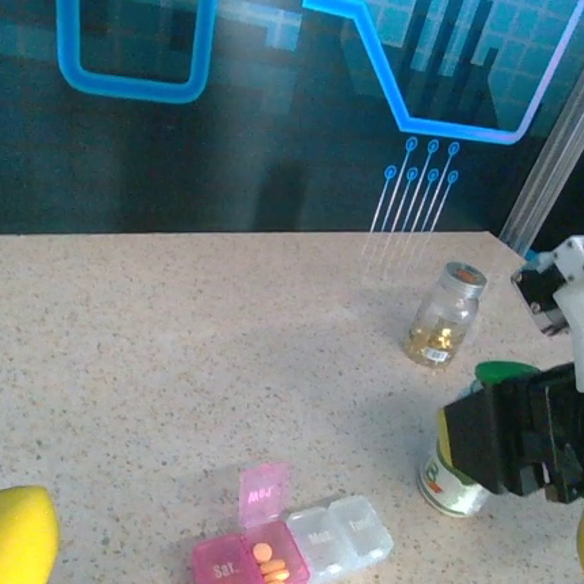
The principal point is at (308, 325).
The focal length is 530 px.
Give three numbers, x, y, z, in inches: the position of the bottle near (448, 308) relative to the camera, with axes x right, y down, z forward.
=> [4.9, -0.6, 18.6]
